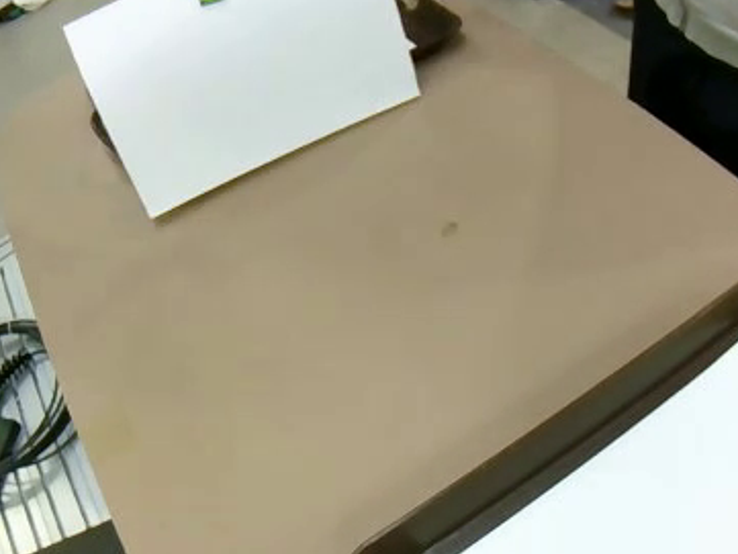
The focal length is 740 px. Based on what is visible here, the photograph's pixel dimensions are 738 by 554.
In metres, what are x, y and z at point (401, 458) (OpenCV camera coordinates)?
(0.023, 0.126, 0.502)

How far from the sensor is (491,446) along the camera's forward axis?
1.625 feet

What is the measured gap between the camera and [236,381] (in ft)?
1.876

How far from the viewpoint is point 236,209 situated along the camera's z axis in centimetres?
69.6

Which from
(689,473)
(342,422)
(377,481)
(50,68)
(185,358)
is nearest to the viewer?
(689,473)

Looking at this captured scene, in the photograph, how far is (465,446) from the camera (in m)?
0.499

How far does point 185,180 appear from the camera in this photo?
2.303 feet

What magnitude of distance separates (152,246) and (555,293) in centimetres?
37.5

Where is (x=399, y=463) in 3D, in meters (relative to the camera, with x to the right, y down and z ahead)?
(0.021, 0.128, 0.500)

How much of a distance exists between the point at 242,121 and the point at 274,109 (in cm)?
3.4

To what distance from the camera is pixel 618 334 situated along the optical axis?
20.91 inches

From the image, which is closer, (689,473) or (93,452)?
(689,473)

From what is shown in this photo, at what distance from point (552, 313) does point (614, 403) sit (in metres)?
0.096

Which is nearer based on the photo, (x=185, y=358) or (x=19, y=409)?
(x=185, y=358)

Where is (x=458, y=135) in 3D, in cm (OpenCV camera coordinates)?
(8.6, -13.7, 70.1)

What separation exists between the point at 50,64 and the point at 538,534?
298.6cm

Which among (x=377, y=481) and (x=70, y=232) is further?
(x=70, y=232)

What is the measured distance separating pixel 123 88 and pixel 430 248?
318 millimetres

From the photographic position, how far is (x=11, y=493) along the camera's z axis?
0.715m

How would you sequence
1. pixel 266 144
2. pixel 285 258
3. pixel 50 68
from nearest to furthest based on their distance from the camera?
pixel 285 258
pixel 266 144
pixel 50 68

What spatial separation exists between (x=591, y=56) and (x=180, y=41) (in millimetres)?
1795

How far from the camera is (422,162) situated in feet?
2.247

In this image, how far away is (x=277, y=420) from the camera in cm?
54.1
